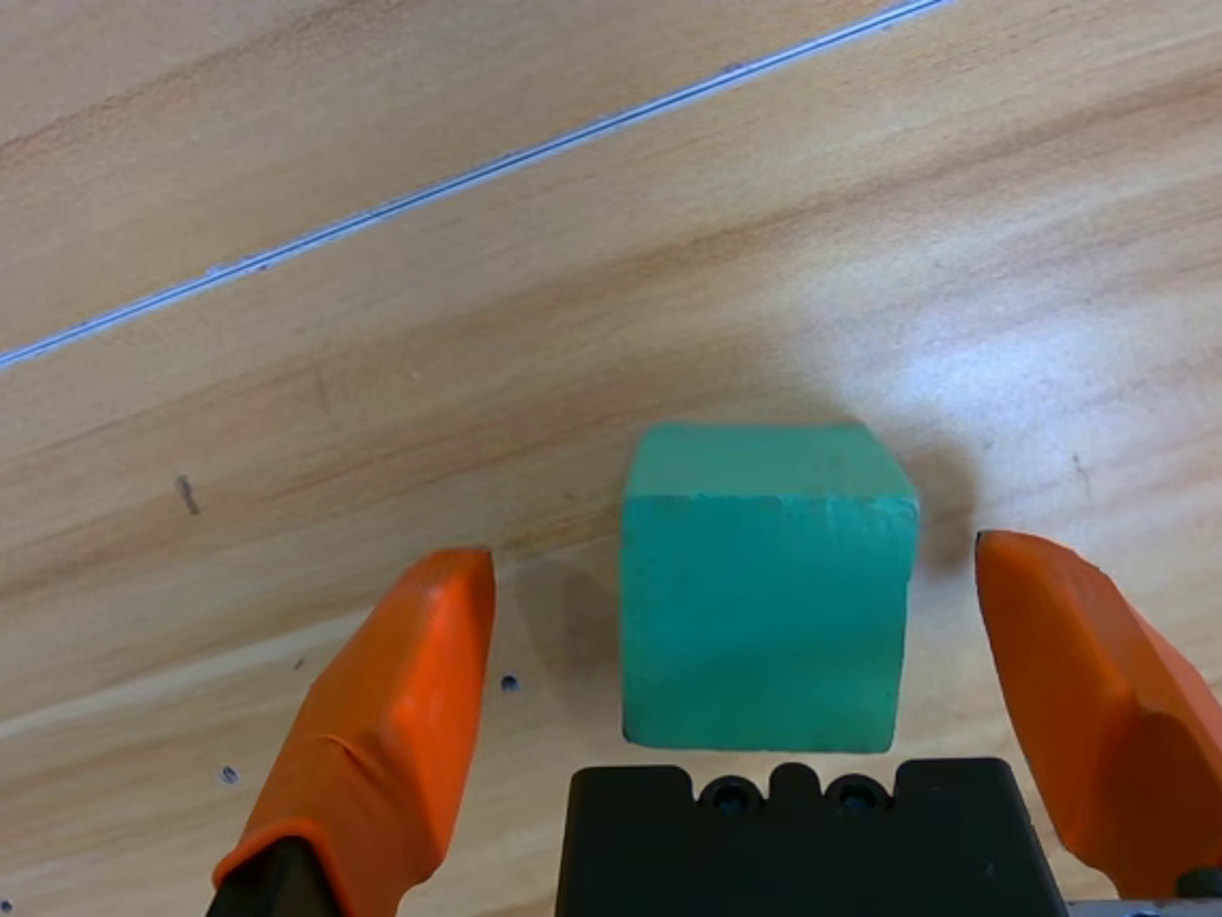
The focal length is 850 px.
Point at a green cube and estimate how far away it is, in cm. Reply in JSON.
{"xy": [767, 580], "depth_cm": 11.7}
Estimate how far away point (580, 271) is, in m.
0.142
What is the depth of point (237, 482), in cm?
15.7
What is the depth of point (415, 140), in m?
0.136
